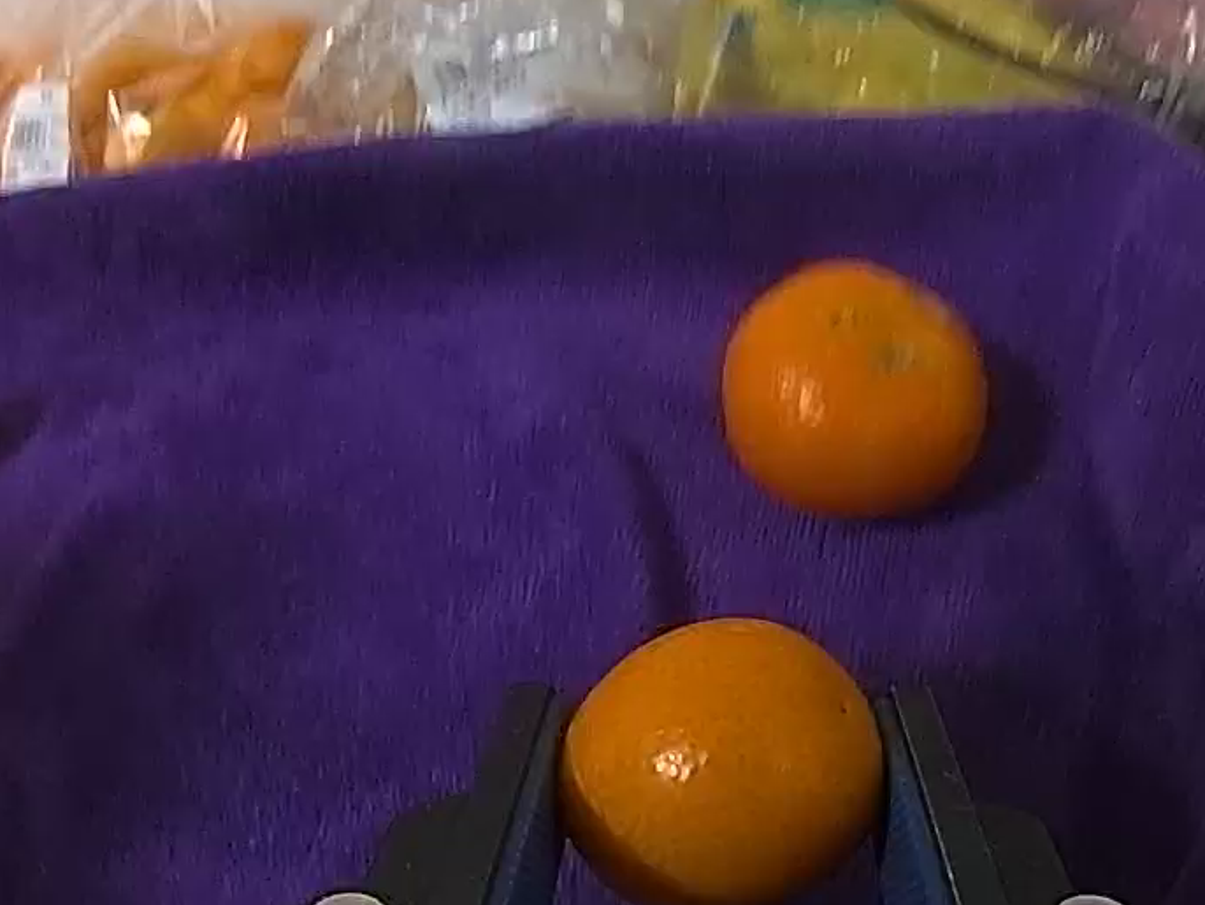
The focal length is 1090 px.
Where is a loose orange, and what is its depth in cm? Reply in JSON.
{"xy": [854, 385], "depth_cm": 16.0}
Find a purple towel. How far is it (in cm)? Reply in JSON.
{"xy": [280, 654], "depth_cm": 16.7}
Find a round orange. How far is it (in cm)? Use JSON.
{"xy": [722, 768], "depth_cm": 9.9}
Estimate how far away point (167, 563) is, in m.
0.183
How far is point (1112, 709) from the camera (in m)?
0.143
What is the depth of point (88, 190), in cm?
22.8
